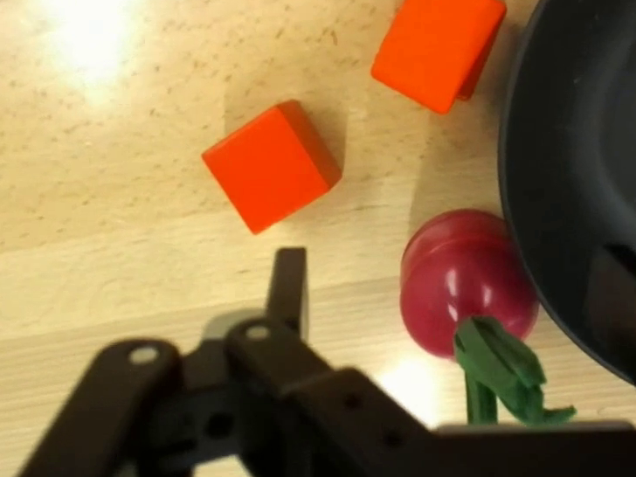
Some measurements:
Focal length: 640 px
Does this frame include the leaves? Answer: yes
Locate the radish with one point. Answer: <459, 286>
